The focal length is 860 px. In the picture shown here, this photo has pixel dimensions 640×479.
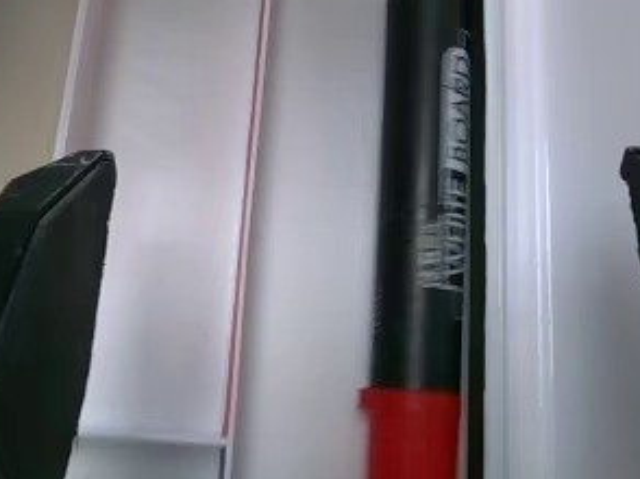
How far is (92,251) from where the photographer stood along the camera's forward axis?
10.9 centimetres

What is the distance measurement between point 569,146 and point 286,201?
56 mm

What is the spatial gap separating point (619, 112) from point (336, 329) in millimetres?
67

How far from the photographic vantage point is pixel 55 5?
0.579 feet

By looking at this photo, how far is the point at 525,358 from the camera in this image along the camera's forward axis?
0.164m

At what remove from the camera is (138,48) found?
17.5 centimetres

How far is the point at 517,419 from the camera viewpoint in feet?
0.532

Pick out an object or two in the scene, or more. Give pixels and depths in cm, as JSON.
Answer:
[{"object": "marker", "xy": [421, 242], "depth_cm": 16.6}]

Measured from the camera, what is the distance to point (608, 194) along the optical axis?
0.155 m

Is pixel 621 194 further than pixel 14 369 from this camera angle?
Yes

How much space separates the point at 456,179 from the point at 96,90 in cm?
7.4

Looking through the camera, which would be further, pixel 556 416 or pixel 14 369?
pixel 556 416

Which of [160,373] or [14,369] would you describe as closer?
[14,369]

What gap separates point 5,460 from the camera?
8.0cm

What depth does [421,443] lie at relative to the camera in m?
0.159

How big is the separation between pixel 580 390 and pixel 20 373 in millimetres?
103

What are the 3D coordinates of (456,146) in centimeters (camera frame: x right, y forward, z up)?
(2.7, 16.9, 1.8)

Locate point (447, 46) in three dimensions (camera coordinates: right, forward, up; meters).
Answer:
(0.026, 0.172, 0.039)
